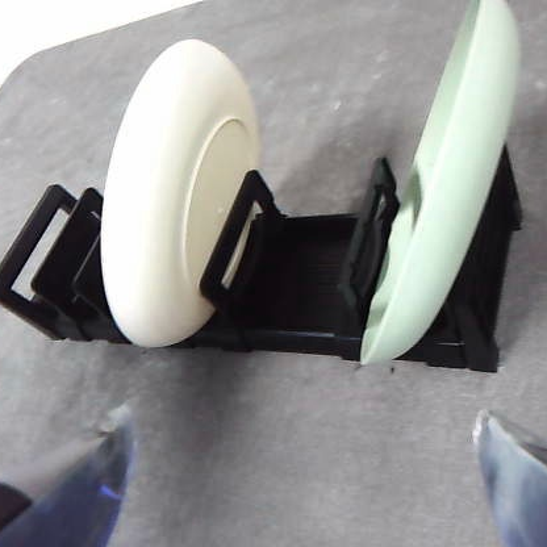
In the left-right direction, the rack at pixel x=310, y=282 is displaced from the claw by 0.3 centimetres right.
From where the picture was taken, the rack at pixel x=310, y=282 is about 44.4 centimetres away.
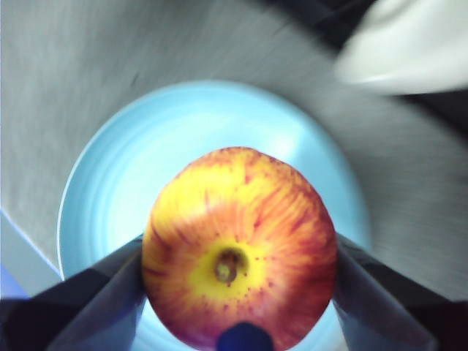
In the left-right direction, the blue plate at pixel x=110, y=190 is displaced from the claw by 9.4 centimetres left.
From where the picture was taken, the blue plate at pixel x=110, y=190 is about 24.2 centimetres away.
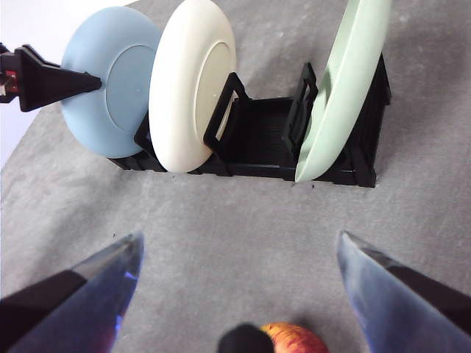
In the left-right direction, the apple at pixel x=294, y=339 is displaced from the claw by 4.0 centimetres right.
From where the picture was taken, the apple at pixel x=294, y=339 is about 24.7 centimetres away.
